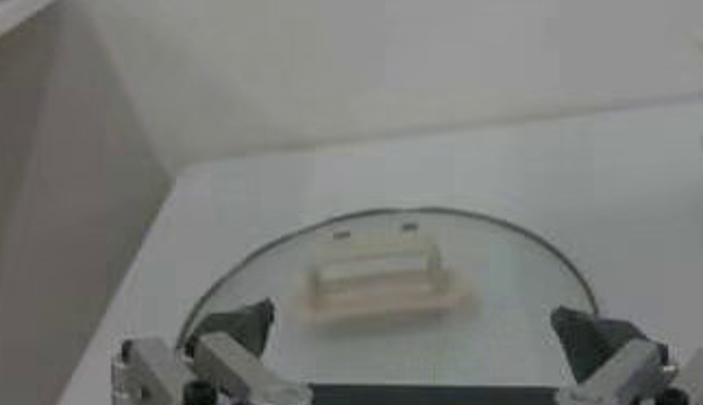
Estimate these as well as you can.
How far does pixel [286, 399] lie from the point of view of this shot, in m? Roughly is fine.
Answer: approx. 0.16 m
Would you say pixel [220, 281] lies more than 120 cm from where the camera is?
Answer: no
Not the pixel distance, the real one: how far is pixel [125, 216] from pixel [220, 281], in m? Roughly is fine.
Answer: approx. 0.29 m
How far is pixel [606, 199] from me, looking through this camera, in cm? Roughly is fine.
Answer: approx. 57 cm
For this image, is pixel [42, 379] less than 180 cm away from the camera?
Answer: yes
